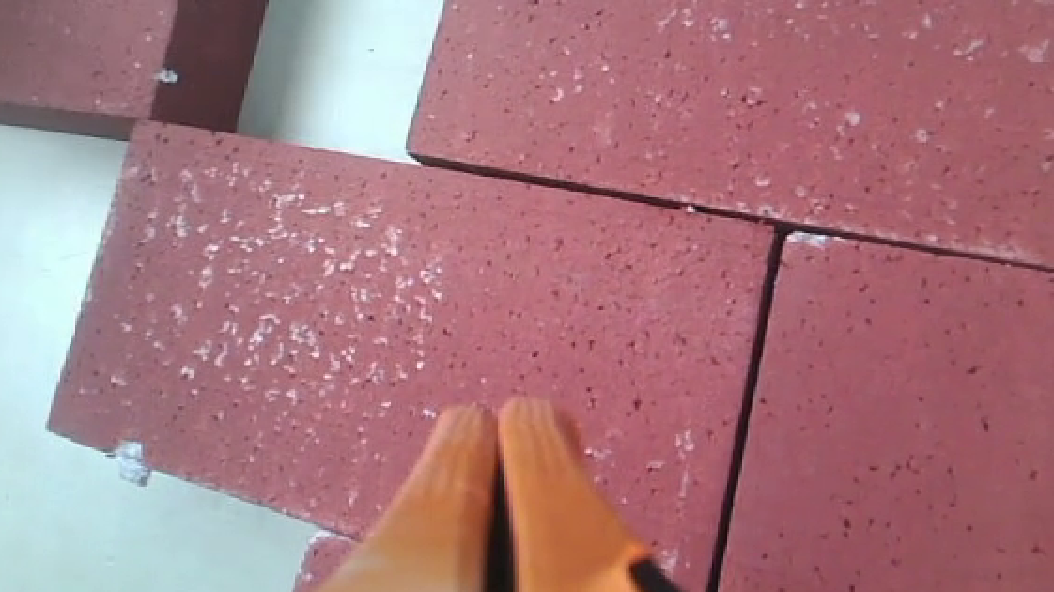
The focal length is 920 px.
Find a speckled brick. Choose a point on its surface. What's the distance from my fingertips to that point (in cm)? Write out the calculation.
Where the fingertips would meet: at (502, 472), depth ≈ 12.0 cm
Speckled brick: at (380, 305), depth ≈ 30.4 cm
Forward = object depth − fingertip depth = 30.4 − 12.0 = 18.4 cm
Right of the fingertips ≈ -4.1 cm
Down from the fingertips ≈ -0.6 cm
Straight-line distance = √(forward² + right² + down²) = √(18.4² + (-4.1)² + (-0.6)²) = 18.9 cm
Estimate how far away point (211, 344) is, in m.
0.32
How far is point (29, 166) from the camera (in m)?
0.44
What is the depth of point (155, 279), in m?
0.34
